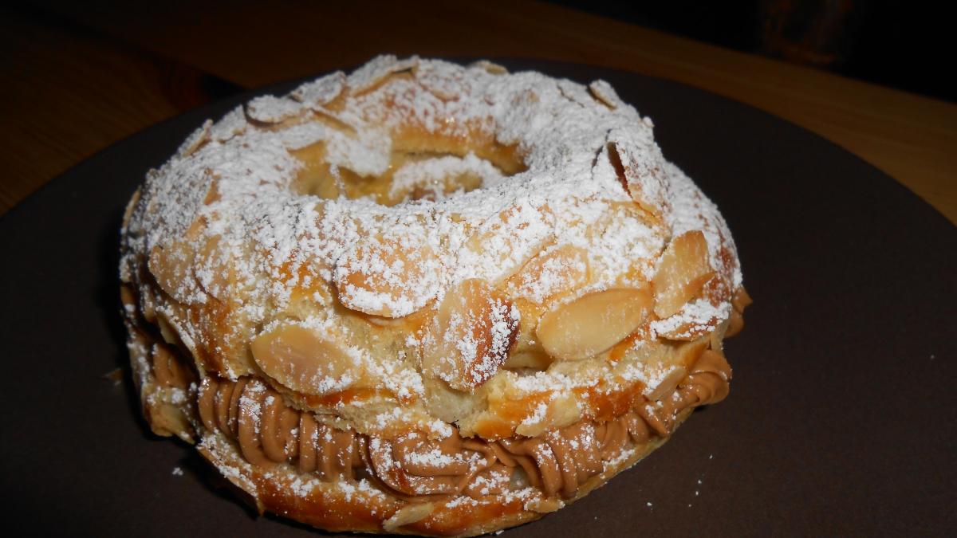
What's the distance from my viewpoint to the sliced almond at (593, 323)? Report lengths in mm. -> Around 181 millimeters.
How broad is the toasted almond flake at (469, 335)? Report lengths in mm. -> I'd say 13 millimeters.
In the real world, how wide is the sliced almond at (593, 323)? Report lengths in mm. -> I'd say 9 millimeters.
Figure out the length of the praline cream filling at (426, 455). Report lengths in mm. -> Somewhere around 95 millimeters.
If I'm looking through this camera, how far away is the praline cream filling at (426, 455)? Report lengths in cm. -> Estimated at 18.1 centimeters.
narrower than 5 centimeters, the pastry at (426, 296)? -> nope
